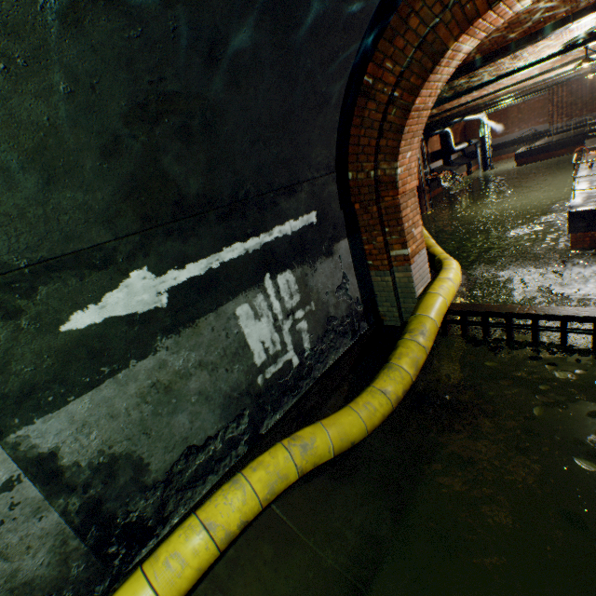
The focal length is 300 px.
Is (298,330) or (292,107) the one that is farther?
(298,330)

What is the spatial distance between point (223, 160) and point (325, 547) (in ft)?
12.0

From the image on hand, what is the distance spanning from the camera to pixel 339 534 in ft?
9.18

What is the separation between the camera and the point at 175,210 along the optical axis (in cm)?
255

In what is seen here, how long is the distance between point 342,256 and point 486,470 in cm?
306

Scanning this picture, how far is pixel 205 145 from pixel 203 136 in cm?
7

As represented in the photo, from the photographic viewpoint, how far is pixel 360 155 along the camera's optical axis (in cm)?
416

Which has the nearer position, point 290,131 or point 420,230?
point 290,131

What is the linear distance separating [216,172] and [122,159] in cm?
82

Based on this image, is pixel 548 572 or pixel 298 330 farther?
pixel 298 330

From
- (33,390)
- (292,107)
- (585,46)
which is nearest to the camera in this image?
(33,390)

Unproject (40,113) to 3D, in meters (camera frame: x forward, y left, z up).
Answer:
(1.67, 1.44, 1.04)

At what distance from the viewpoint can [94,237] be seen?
2.15 metres

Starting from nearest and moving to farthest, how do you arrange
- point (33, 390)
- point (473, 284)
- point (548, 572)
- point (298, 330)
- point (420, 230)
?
point (33, 390) → point (548, 572) → point (298, 330) → point (420, 230) → point (473, 284)

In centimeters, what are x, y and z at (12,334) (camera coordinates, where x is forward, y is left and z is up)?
(191, 183, -24)

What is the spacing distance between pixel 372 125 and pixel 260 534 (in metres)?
4.82

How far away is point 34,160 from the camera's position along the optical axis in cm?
175

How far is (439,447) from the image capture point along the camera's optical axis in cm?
346

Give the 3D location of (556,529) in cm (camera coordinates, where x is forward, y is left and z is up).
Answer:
(248, -215, -192)

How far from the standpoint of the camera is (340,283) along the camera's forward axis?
448 cm

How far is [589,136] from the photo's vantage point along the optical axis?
23.2m

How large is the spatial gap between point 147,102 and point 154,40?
353 millimetres

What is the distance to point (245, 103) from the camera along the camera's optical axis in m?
2.63
